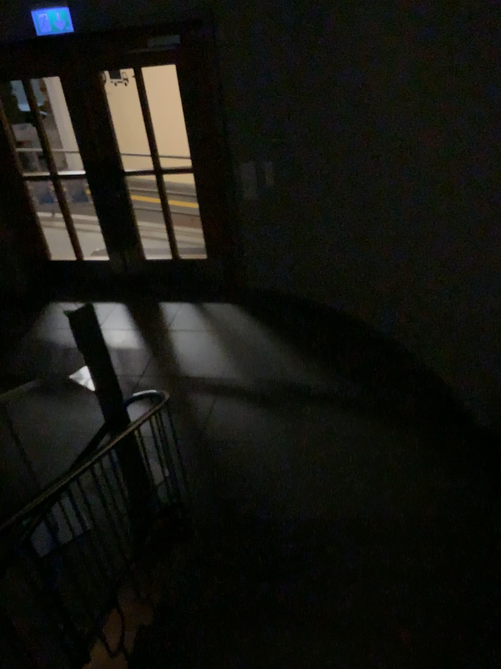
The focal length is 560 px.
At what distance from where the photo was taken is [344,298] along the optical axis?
4.88 m

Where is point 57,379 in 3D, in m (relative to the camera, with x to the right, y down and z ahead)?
(-1.61, 0.43, 4.70)

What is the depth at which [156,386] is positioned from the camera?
439cm

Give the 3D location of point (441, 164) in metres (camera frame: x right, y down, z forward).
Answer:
(1.16, -0.98, 3.38)

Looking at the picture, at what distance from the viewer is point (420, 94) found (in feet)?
11.0

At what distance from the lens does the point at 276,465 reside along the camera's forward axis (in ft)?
11.9

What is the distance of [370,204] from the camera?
4145mm

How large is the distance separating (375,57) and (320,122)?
69 centimetres

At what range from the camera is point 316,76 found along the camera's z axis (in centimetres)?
402

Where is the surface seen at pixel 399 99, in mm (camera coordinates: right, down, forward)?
(941, -1428, 3521)

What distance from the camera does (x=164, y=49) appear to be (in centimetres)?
458

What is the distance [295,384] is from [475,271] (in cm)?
156

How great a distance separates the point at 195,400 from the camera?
168 inches

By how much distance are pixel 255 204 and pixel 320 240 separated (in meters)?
0.69

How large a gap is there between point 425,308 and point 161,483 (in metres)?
2.16

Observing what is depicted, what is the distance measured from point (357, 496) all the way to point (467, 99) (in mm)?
2310

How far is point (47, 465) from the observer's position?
3.87 metres
